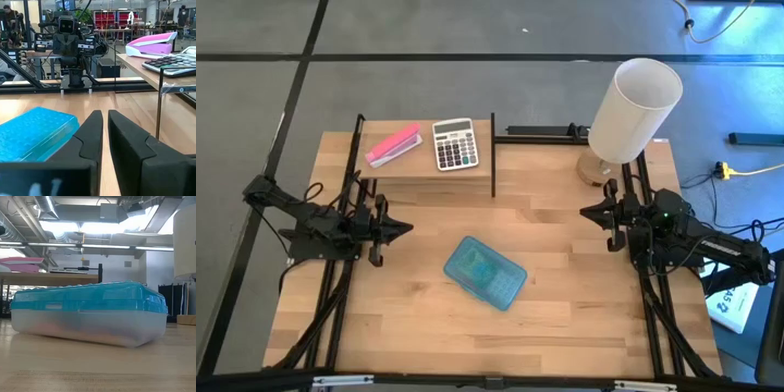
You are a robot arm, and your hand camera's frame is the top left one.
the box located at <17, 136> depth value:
36.0 cm
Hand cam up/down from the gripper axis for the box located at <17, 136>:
down
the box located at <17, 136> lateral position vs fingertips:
left: 14.0 cm
